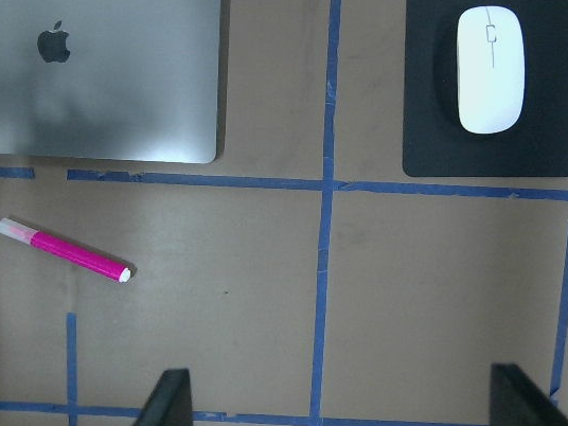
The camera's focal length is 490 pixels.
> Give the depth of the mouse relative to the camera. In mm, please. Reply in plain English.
424 mm.
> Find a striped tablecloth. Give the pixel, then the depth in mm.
The camera can't see the striped tablecloth from here.
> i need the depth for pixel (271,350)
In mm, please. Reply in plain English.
493 mm from the camera.
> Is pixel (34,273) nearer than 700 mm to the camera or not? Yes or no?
yes
